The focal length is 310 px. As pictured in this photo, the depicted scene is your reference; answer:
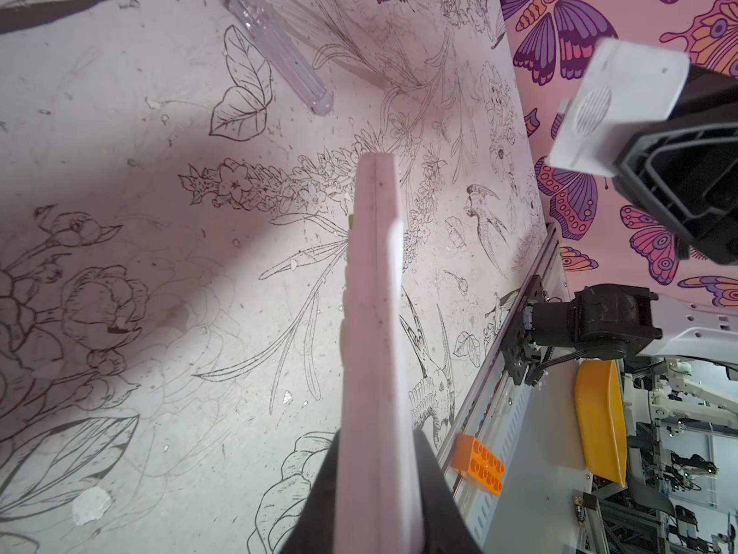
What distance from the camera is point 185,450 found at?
15.0 cm

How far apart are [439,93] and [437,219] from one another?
0.14 meters

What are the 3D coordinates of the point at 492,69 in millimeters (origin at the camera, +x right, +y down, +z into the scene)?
(196, -306, 479)

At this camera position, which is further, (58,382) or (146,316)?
(146,316)

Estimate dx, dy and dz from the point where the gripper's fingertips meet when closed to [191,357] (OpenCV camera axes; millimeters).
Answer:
(-87, -13, 59)

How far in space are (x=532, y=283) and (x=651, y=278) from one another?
0.31 metres

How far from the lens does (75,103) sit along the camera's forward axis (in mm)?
130

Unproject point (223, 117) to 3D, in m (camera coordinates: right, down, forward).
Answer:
(-0.079, -0.082, 0.173)

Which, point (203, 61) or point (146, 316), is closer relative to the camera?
point (146, 316)

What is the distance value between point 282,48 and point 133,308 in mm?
169

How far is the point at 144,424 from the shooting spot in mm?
140

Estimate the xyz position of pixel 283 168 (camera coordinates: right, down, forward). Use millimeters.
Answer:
(-54, -64, 197)

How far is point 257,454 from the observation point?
174mm

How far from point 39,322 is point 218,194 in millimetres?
86

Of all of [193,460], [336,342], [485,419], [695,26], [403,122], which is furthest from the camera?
[695,26]

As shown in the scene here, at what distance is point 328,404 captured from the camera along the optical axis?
20.9 centimetres

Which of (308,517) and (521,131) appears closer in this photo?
(308,517)

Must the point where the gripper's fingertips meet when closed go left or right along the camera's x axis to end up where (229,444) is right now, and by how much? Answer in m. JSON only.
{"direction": "left", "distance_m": 0.074}

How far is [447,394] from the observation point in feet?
1.05

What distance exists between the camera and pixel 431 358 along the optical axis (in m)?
0.30

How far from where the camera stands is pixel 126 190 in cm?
14.0

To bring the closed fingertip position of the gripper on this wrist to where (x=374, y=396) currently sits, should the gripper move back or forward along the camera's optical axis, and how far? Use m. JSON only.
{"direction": "back", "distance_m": 0.027}

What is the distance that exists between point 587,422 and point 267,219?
2.564 ft

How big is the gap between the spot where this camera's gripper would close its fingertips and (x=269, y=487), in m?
0.12

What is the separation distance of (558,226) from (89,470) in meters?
0.80

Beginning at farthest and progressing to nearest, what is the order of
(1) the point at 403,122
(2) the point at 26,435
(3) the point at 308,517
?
(1) the point at 403,122
(2) the point at 26,435
(3) the point at 308,517

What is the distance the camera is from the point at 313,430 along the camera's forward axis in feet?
0.66
